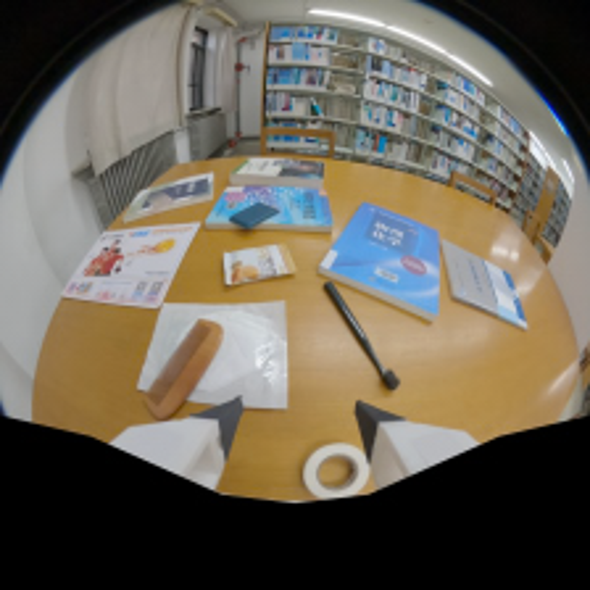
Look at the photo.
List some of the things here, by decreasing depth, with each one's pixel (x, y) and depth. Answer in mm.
1. wooden chair: [267, 133]; 927 mm
2. blue book: [301, 209]; 453 mm
3. blue book: [383, 254]; 379 mm
4. white printed flyer: [127, 267]; 346 mm
5. clear plastic bag: [251, 359]; 252 mm
6. brown wooden comb: [185, 367]; 235 mm
7. black toothbrush: [388, 377]; 231 mm
8. white tape roll: [341, 449]; 183 mm

